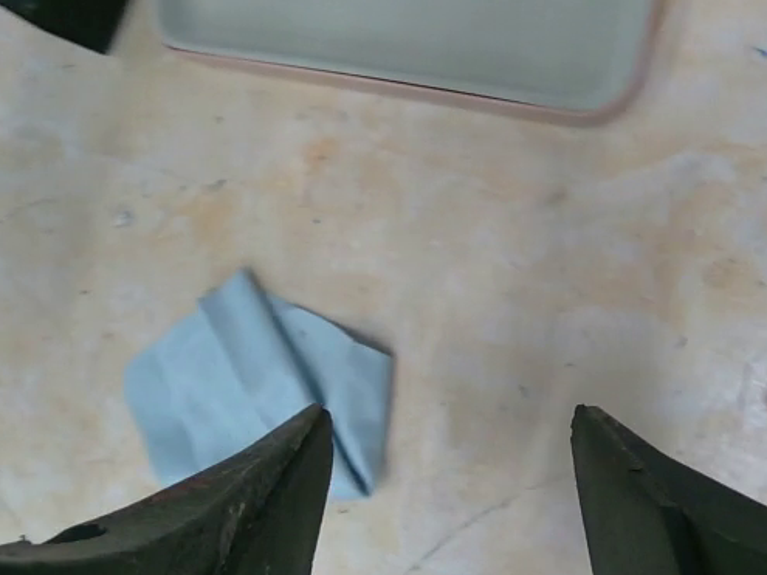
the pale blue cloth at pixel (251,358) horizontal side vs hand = left
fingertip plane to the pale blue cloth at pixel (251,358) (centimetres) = 5
